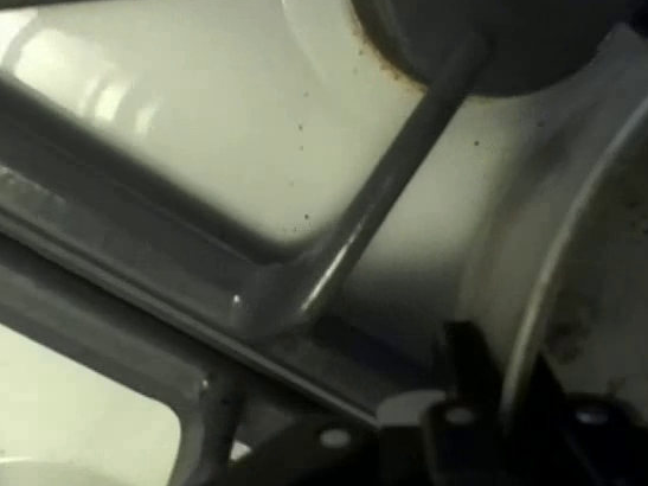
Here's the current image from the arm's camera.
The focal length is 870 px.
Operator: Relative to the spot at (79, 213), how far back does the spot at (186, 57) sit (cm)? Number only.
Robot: 2.8
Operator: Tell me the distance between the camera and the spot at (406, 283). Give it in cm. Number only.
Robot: 24.3
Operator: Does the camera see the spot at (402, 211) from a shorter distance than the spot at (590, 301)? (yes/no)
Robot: no
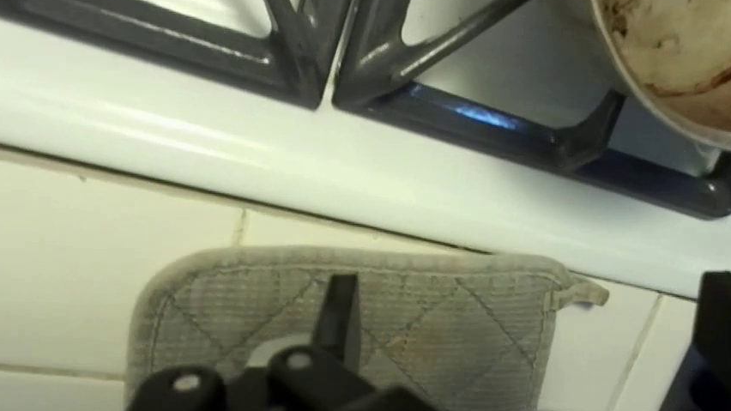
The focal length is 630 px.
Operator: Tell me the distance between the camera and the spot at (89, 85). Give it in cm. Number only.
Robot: 23.5
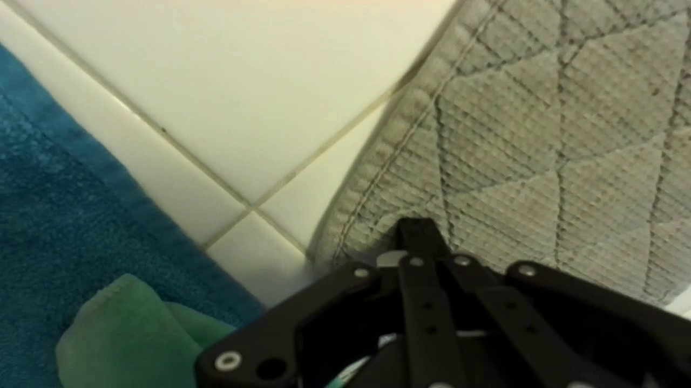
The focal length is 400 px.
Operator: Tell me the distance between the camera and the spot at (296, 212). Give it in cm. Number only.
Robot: 16.1
